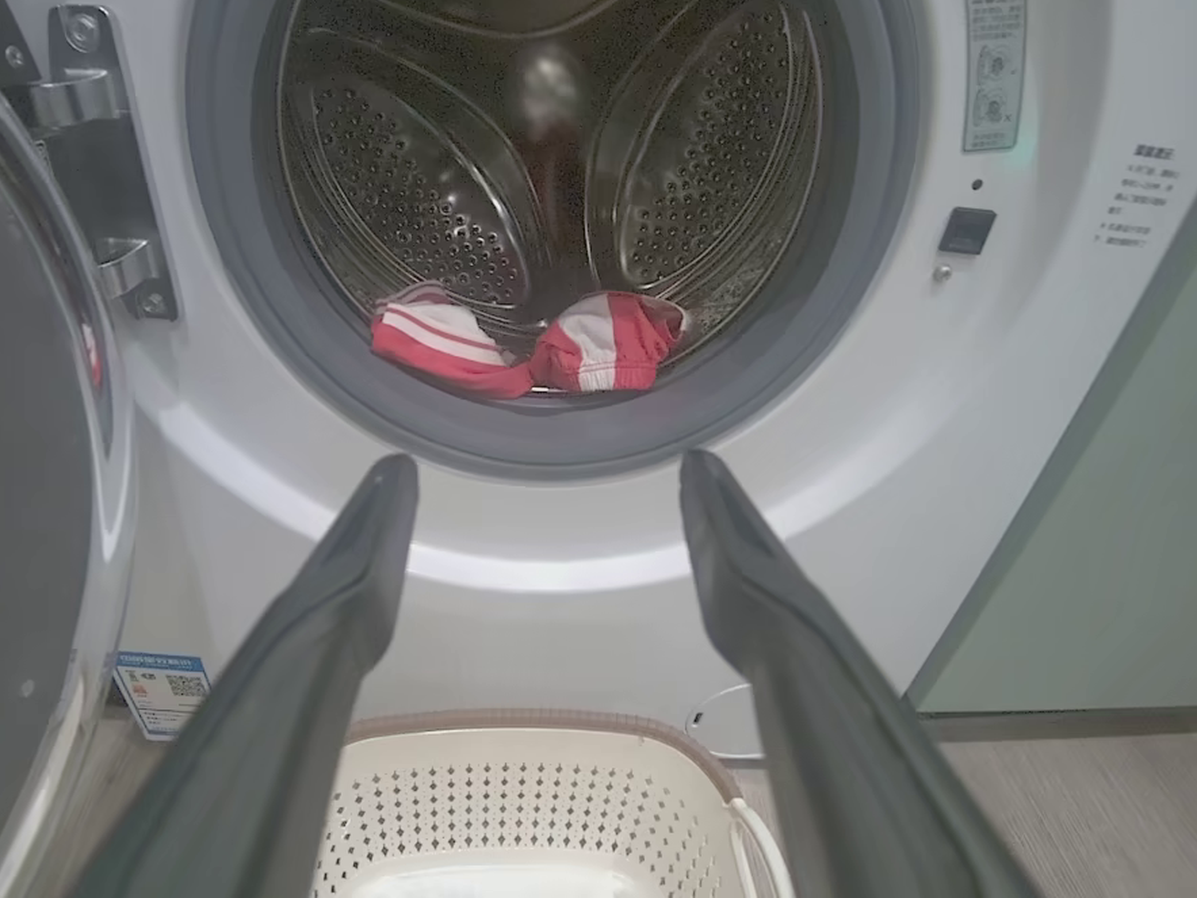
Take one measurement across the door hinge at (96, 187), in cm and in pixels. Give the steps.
Physical size ≈ 12.3 cm
Edges: (56, 7), (121, 297)
Size in pixels = sqrt((121 - 56)^2 + (297 - 7)^2) = 297 px
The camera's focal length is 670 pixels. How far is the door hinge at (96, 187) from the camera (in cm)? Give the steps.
Distance = focal length * physical size / size in pixels = 670 * 12.3 / 297 = 27.7 cm
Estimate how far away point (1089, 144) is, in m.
0.30
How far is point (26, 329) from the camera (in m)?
0.19
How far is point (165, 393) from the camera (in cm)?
37.7
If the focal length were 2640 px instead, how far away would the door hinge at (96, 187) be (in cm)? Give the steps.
Distance = focal length * physical size / size in pixels = 2640 * 12.3 / 297 = 109.3 cm
